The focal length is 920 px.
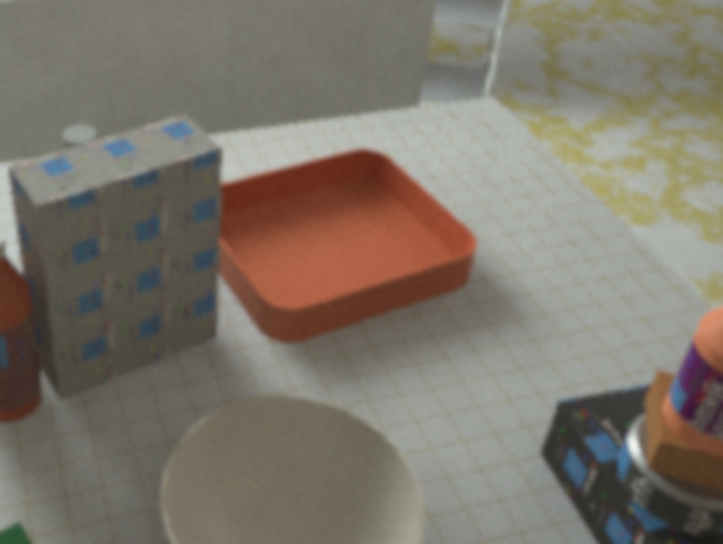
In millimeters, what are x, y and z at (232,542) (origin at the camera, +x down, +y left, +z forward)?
(198, 97, 692)

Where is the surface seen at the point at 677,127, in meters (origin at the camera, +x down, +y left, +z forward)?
(-0.385, -0.813, 2.582)

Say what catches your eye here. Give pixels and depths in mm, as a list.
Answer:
- bowl (292,509): 722 mm
- tray (336,243): 976 mm

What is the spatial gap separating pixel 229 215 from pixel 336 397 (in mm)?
267

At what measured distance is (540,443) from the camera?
811 millimetres

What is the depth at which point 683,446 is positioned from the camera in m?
0.656

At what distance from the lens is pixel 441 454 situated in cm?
78.8

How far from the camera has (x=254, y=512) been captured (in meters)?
0.715

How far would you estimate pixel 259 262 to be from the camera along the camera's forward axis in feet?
3.075

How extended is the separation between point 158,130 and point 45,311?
172mm

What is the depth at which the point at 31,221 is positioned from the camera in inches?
26.07

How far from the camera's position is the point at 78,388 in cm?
77.6

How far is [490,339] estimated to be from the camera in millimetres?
899

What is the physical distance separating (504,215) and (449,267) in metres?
0.163
